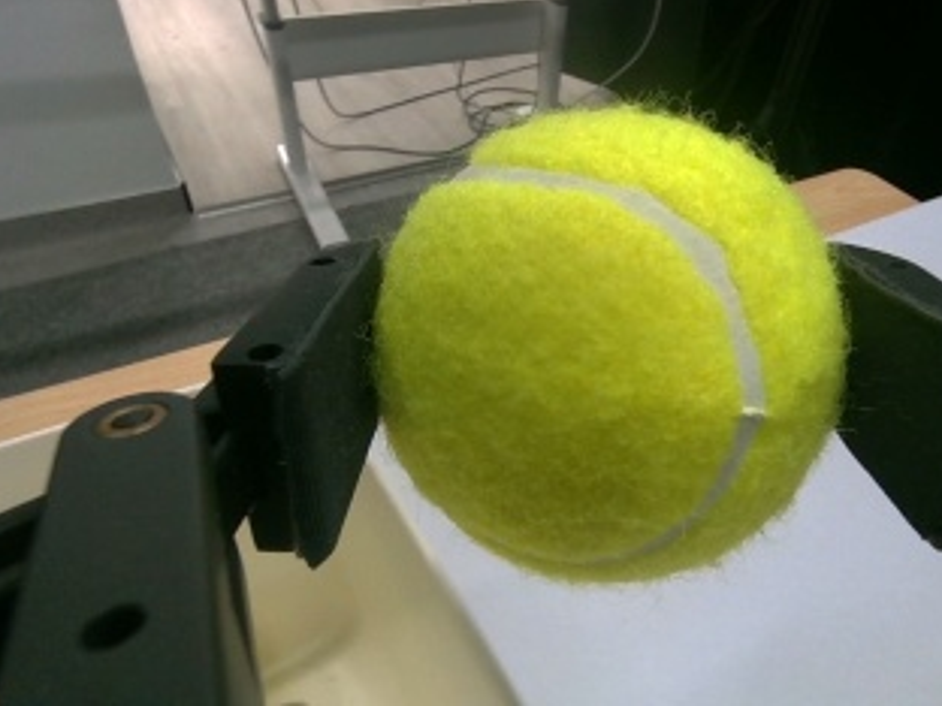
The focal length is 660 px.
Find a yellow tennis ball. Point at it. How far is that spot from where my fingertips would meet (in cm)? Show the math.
Where the fingertips would meet: pixel (586, 315), depth ≈ 10.8 cm
Yellow tennis ball: pixel (614, 345), depth ≈ 7.8 cm
Forward = object depth - fingertip depth = 7.8 - 10.8 = -3.0 cm
Right of the fingertips ≈ 0.2 cm
Down from the fingertips ≈ 0.5 cm
Total distance = √(forward² + right² + down²) = √((-3.0)² + 0.2² + 0.5²) = 3.0 cm
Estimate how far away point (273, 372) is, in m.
0.07
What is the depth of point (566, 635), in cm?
28.0
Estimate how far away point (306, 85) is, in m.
2.23
